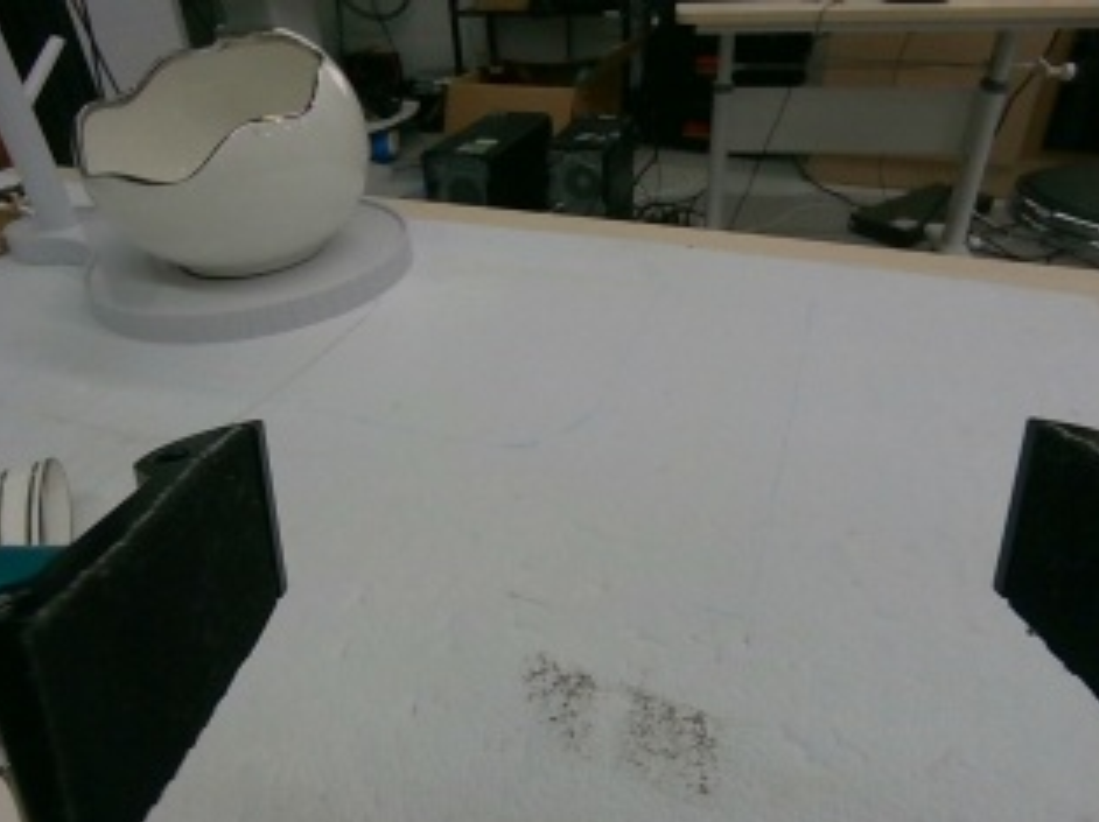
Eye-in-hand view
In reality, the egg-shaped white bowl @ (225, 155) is 12.8 cm wide.
